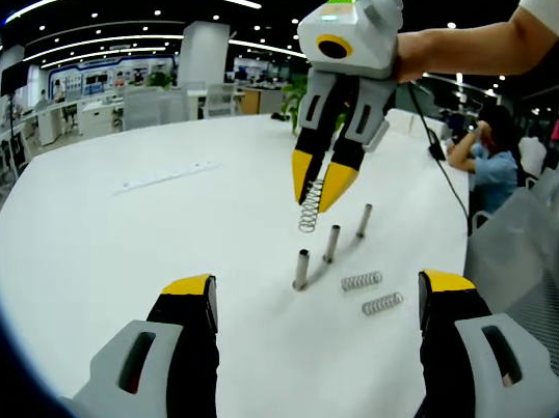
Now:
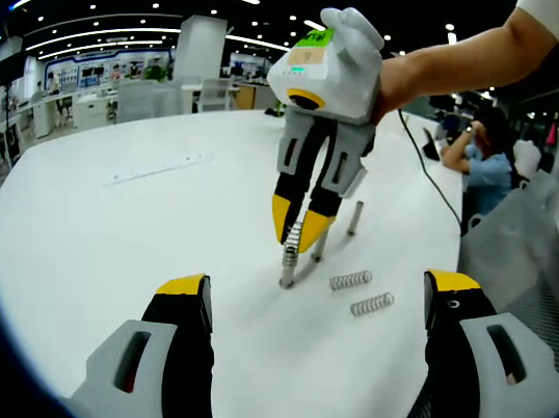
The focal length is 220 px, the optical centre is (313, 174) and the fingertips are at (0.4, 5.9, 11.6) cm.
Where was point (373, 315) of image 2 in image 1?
[383, 314]
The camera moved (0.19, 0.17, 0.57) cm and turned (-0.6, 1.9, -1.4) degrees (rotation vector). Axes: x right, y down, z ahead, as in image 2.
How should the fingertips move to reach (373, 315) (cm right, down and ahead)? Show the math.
In image 1: (383, 314)
Lens distortion: too large to triangulate
Depth by eye ≈ 20.6 cm
Right of the camera ≈ 6.8 cm
Down from the camera ≈ 16.1 cm
Offset = (right, down, depth) - fingertips = (6.8, 16.1, 20.6) - (0.4, 5.9, 11.6) = (6.4, 10.2, 9.0) cm
Between the fingers? no
